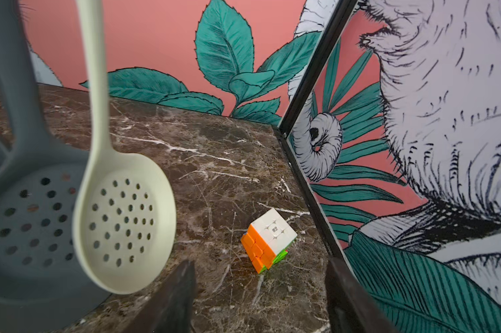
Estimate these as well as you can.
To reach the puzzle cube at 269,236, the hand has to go right.
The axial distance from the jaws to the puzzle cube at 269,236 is seventeen centimetres.
